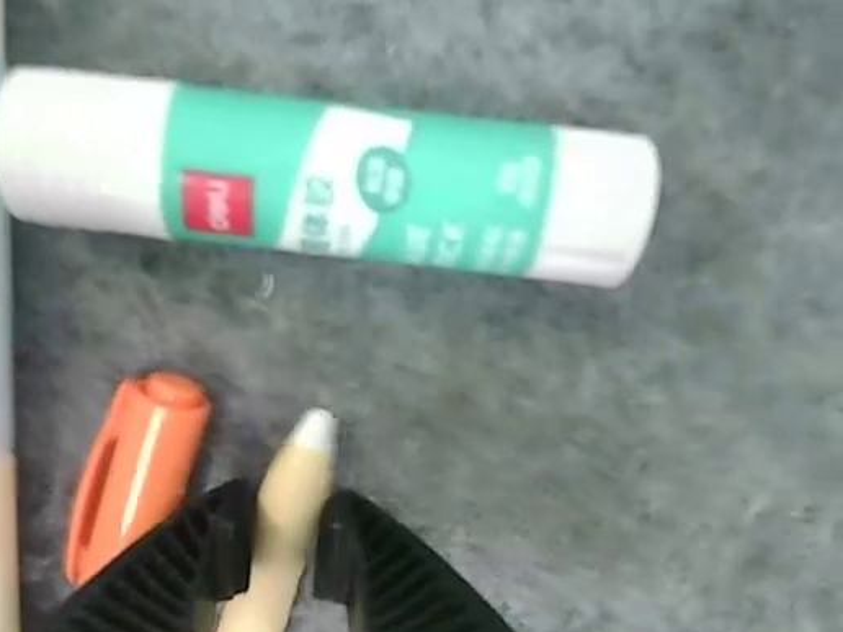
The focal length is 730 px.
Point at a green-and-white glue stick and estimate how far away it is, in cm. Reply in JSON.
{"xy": [162, 159], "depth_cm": 9.1}
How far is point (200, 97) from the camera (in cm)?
9.1
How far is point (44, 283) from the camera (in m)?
0.114
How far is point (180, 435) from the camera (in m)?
0.112
